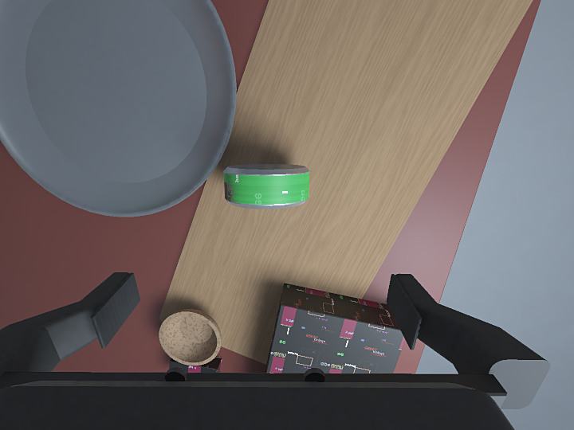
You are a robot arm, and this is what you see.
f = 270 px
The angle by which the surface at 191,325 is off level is 0°.
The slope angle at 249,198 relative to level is 13°.
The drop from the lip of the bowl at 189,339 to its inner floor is 20 millimeters.
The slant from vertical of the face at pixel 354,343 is 90°.
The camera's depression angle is 75°.
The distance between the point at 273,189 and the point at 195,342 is 265 millimeters.
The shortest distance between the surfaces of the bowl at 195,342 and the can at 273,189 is 157 millimeters.
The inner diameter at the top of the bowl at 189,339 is 71 millimeters.
